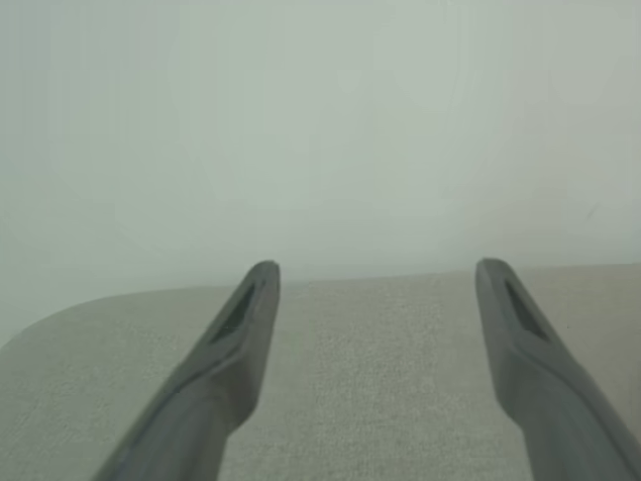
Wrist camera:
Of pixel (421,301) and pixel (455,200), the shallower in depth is pixel (421,301).
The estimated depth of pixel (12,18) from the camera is 52.8 cm.
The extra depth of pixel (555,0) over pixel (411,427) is 19.3 cm.
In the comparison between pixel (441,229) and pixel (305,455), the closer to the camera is pixel (305,455).
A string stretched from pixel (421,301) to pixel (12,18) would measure 49.6 cm.
